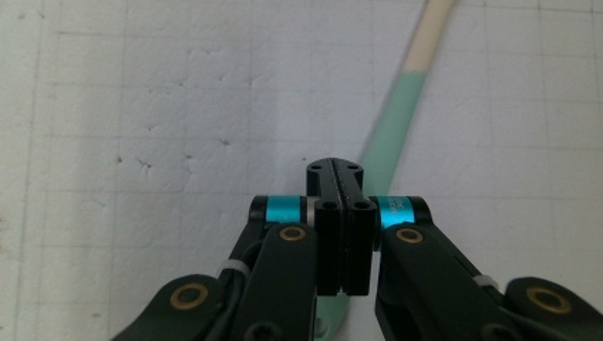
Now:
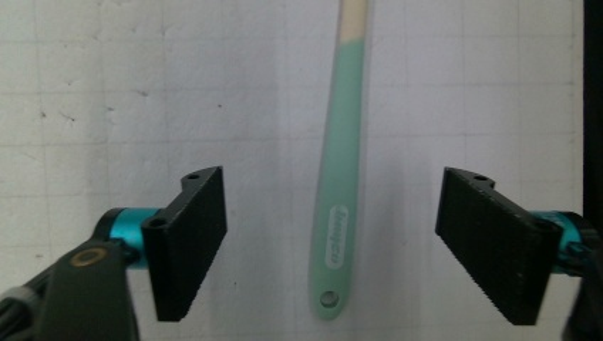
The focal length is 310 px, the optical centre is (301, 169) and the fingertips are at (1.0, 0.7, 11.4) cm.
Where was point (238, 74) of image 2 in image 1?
[324, 127]
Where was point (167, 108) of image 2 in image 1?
[249, 159]
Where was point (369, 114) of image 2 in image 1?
[455, 173]
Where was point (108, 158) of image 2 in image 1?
[183, 208]
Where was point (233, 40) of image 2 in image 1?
[321, 93]
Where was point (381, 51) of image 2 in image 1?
[466, 111]
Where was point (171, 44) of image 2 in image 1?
[257, 94]
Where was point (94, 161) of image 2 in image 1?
[167, 211]
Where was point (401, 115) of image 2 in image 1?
[487, 176]
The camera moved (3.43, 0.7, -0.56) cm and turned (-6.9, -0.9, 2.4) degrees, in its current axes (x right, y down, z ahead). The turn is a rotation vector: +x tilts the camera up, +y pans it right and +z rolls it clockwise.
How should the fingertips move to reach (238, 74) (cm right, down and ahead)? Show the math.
In image 1: (324, 127)
Lens distortion: small
With the camera's turn undone = (324, 127) rotated by (6.9, 0.9, -2.4) degrees = (327, 87)
Disparity in x = 327 - 238 = 89 px
Pixels from centre = 327 - 301 = 26 px
Depth = (focal length × move right - pixels from centre × move ahead) / disparity = (310 × 3.43 - 26 × (-0.56)) / 89 = (1063.3 - (-14.56)) / 89 = 1077.86 / 89 = 12.1 cm
Right of the camera = (x - centre x) × depth / focal length = (238 - 301) × 12.1 / 310 = -2.5 cm
Down from the camera = (y - centre y) × depth / focal length = (74 - 169) × 12.1 / 310 = -3.7 cm
From the fingertips = (right, down, depth) - fingertips = (-2.5, -3.7, 12.1) - (1.0, 0.7, 11.4) = (-3.5, -4.4, 0.7) cm
Between the fingers? no
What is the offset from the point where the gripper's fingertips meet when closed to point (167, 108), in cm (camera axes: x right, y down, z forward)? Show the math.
In image 1: (249, 159)
Lens distortion: small
With the camera's turn undone = (249, 159) rotated by (6.9, 0.9, -2.4) degrees = (252, 124)
Disparity in x = 252 - 167 = 85 px
Pixels from centre = 252 - 301 = -49 px
Depth = (focal length × move right - pixels from centre × move ahead) / disparity = (310 × 3.43 - (-49) × (-0.56)) / 85 = (1063.3 - 27.44) / 85 = 1035.86 / 85 = 12.2 cm
Right of the camera = (x - centre x) × depth / focal length = (167 - 301) × 12.2 / 310 = -5.3 cm
Down from the camera = (y - centre y) × depth / focal length = (108 - 169) × 12.2 / 310 = -2.4 cm
From the fingertips = (right, down, depth) - fingertips = (-5.3, -2.4, 12.2) - (1.0, 0.7, 11.4) = (-6.3, -3.1, 0.8) cm
Between the fingers? no
